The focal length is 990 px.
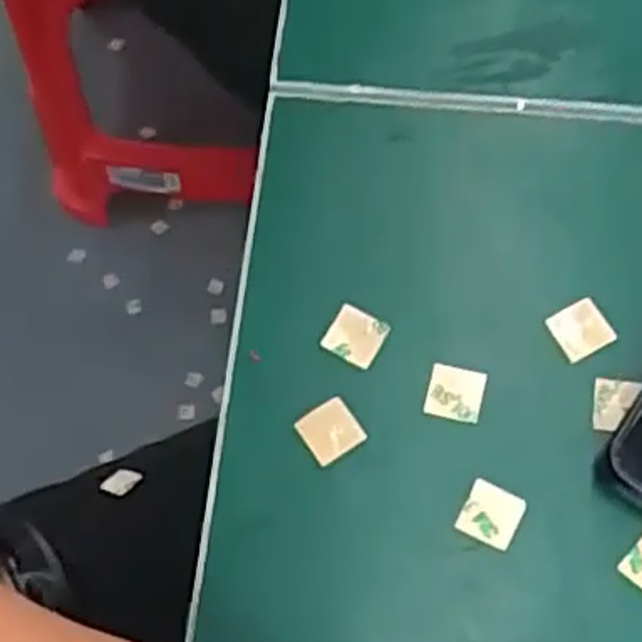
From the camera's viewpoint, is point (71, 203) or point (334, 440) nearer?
point (334, 440)

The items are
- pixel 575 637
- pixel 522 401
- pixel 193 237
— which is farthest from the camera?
pixel 193 237

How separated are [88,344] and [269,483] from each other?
848 millimetres

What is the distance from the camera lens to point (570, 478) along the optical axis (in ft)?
0.88

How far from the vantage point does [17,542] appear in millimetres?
241

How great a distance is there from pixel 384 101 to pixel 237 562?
5.89 inches

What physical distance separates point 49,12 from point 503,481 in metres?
0.75

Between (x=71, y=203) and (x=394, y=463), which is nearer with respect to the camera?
(x=394, y=463)

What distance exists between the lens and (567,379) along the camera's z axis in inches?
11.01

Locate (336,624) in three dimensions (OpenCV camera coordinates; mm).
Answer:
(4, 82, 260)

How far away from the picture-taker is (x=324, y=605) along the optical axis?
0.861 ft

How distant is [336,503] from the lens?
0.889 feet

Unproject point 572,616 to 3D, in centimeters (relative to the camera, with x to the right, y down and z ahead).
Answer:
(6.7, 7.8, 25.6)

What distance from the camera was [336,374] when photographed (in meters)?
0.29

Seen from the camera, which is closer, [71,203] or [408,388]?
[408,388]

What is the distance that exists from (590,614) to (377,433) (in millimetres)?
75

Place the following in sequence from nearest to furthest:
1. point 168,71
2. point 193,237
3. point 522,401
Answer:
point 522,401 < point 193,237 < point 168,71

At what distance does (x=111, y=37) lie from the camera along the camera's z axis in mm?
1201

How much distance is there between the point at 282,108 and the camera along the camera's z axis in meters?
0.32

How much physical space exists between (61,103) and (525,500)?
81.1 centimetres

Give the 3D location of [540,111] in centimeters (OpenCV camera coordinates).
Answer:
(6.8, -6.3, 31.4)

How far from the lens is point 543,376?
11.06 inches

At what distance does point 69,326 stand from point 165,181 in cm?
21.3
